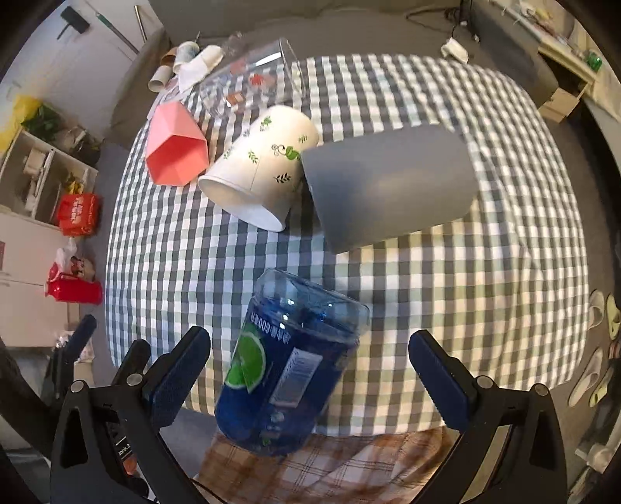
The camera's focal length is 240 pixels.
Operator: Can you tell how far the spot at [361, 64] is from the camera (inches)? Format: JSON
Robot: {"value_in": 7.9}
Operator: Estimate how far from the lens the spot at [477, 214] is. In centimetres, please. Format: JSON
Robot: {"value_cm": 16.0}
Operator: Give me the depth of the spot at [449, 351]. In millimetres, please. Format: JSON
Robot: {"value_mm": 151}
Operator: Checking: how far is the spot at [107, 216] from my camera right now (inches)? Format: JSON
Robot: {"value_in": 39.9}
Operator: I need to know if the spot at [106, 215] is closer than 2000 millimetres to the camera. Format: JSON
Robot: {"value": true}
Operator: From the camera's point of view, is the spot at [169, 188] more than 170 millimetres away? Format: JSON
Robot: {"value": true}
